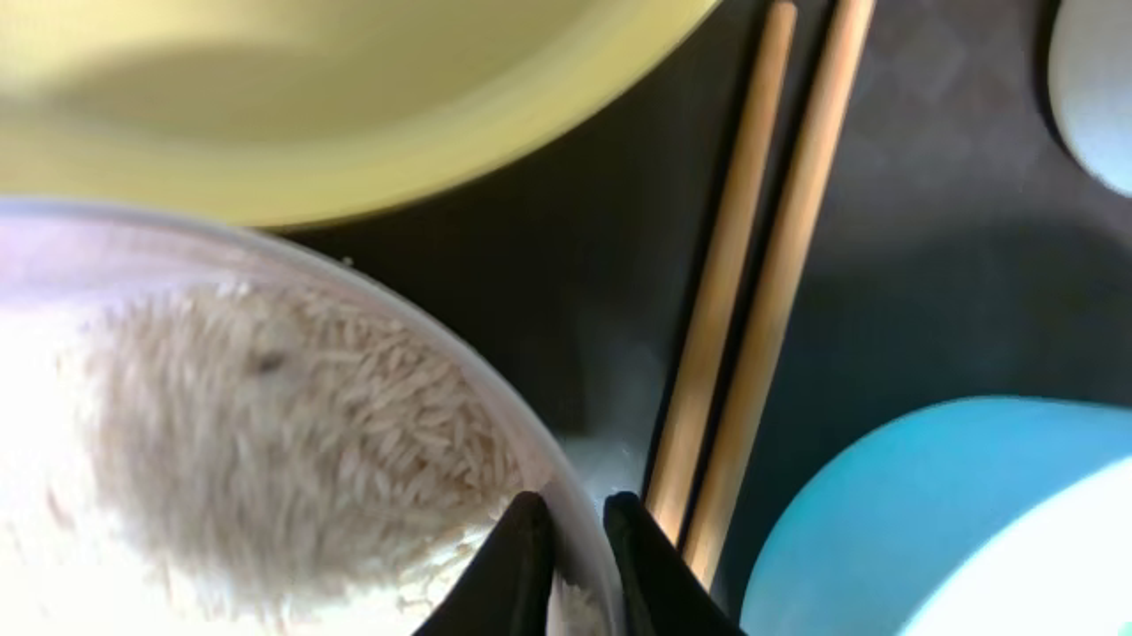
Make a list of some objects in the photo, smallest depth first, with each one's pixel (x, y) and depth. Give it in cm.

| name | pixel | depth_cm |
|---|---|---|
| light blue bowl | [986, 514] | 7.7 |
| yellow bowl | [241, 112] | 8.7 |
| white rice | [241, 458] | 9.9 |
| wooden chopstick | [779, 280] | 10.6 |
| wooden chopstick | [669, 488] | 11.3 |

